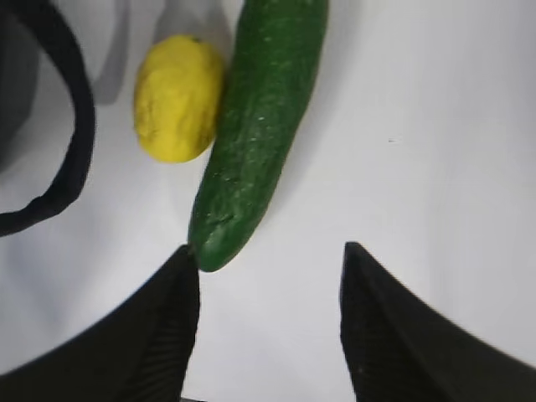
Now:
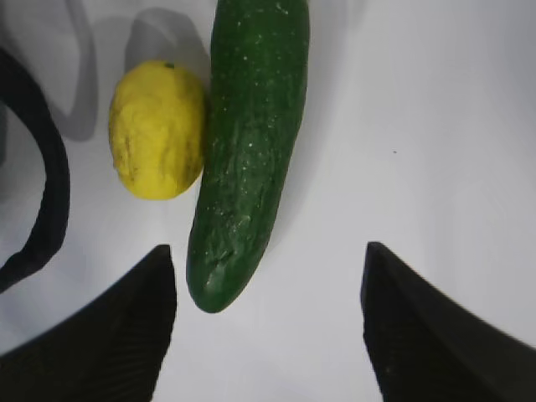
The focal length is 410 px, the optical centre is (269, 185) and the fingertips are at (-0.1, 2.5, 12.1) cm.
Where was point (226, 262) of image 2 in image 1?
[226, 224]
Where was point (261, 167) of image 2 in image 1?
[268, 139]
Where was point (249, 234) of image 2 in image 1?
[250, 200]
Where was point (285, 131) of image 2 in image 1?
[293, 109]
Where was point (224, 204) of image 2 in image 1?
[231, 171]
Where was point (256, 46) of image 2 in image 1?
[278, 29]
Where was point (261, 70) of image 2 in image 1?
[280, 52]
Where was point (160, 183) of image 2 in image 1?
[175, 147]
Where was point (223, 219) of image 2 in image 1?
[227, 184]
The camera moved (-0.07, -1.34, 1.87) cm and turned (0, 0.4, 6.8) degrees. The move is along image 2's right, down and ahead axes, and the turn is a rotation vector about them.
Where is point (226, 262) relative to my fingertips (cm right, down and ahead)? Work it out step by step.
Match in image 1: (226, 224)
Lens distortion: small
Corrected for the turn = (226, 224) rotated by (0, -0.4, -6.8) degrees = (228, 229)
Parallax in y = 229 - 262 = -33 px
Pixels from centre = 229 - 185 = 44 px
Depth = (focal length * move down - pixels from centre * move ahead) / parallax = (410 * (-1.34) - 44 * 1.87) / (-33) = (-549.4 - 82.28) / (-33) = -631.68 / (-33) = 19.1 cm
Right of the camera = (x - centre x) * depth / focal length = (226 - 269) * 19.1 / 410 = -2.0 cm
Down from the camera = (y - centre y) * depth / focal length = (262 - 185) * 19.1 / 410 = 3.6 cm
Offset = (right, down, depth) - fingertips = (-2.0, 3.6, 19.1) - (-0.1, 2.5, 12.1) = (-1.9, 1.1, 7.0) cm
Would the fingertips close on that exact spot? no
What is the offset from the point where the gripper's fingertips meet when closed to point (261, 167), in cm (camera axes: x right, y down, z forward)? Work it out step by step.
Match in image 1: (268, 139)
Lens distortion: small
Corrected for the turn = (268, 139) rotated by (0, -0.4, -6.8) degrees = (260, 140)
Parallax in y = 140 - 167 = -27 px
Pixels from centre = 140 - 185 = -45 px
Depth = (focal length * move down - pixels from centre * move ahead) / parallax = (410 * (-1.34) - (-45) * 1.87) / (-27) = (-549.4 - (-84.15)) / (-27) = -465.25 / (-27) = 17.2 cm
Right of the camera = (x - centre x) * depth / focal length = (261 - 269) * 17.2 / 410 = -0.3 cm
Down from the camera = (y - centre y) * depth / focal length = (167 - 185) * 17.2 / 410 = -0.8 cm
Offset = (right, down, depth) - fingertips = (-0.3, -0.8, 17.2) - (-0.1, 2.5, 12.1) = (-0.2, -3.3, 5.1) cm
Would the fingertips close on that exact spot? no
